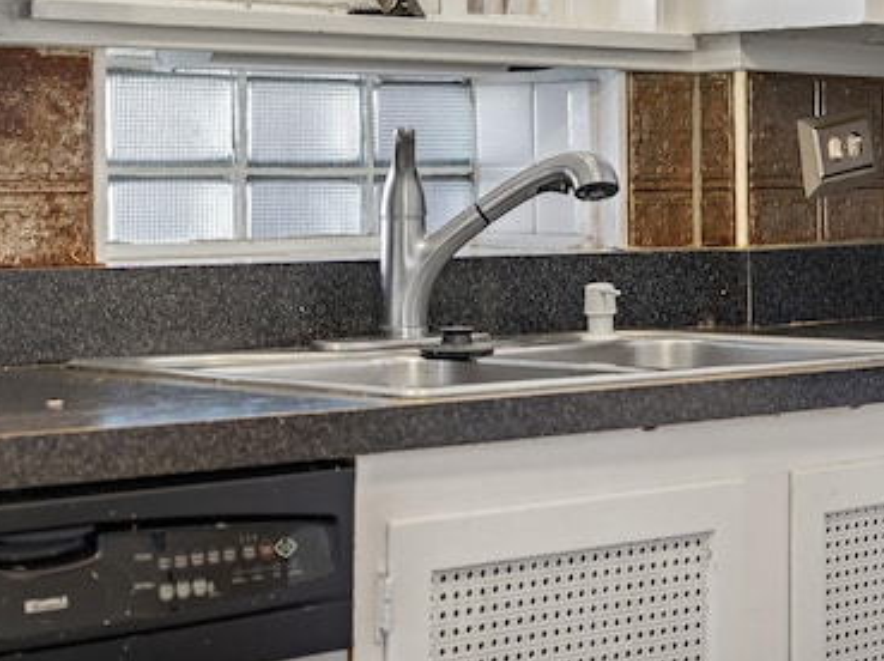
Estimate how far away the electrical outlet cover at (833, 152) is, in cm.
349.6
